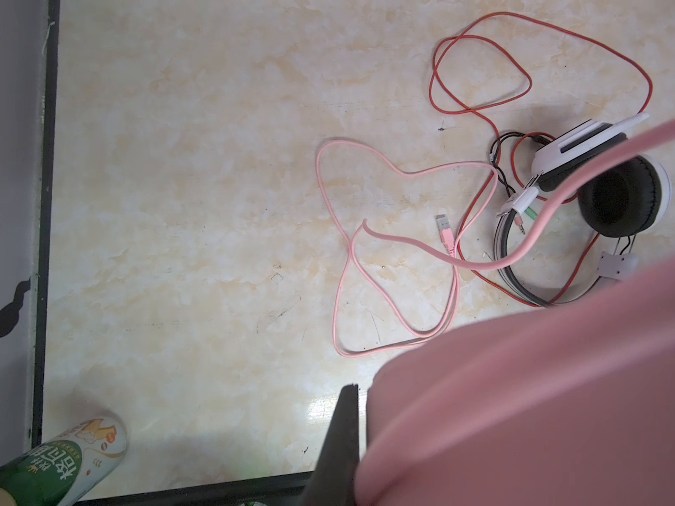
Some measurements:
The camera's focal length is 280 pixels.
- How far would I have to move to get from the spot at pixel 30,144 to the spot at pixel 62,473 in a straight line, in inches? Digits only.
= 16.2
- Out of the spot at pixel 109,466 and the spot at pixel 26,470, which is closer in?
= spot at pixel 26,470
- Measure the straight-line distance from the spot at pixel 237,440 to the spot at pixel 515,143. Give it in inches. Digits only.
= 20.9
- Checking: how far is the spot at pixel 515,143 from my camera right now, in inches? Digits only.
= 15.3
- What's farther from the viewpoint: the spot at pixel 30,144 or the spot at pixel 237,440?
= spot at pixel 30,144
